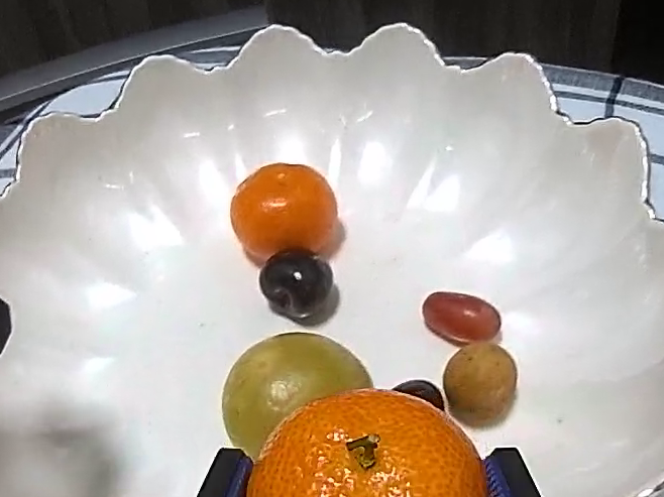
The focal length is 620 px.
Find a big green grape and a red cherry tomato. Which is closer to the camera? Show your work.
Big green grape: at (288, 382), depth ≈ 17.5 cm
Red cherry tomato: at (462, 316), depth ≈ 22.6 cm
Depths: 17.5 < 22.6
Closer: big green grape
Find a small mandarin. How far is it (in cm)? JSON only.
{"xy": [282, 211], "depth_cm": 24.6}
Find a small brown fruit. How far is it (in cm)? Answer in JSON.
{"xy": [480, 379], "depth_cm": 19.8}
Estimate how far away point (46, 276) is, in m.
0.243
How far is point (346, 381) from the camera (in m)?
0.181
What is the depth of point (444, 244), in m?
0.268
